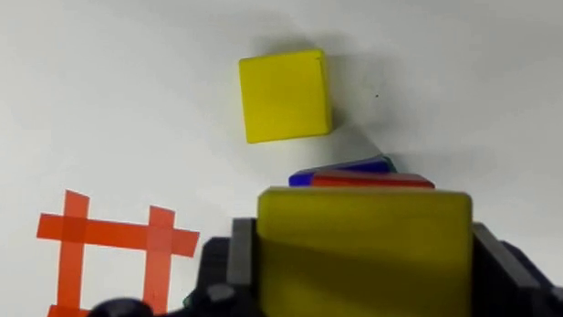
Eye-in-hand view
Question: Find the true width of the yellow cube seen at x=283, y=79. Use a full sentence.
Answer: From the image, the width of the yellow cube seen at x=283, y=79 is estimated at 4.9 cm.

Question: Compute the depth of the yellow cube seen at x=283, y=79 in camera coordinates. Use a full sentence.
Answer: From where the picture was taken, the yellow cube seen at x=283, y=79 is about 35.8 cm away.

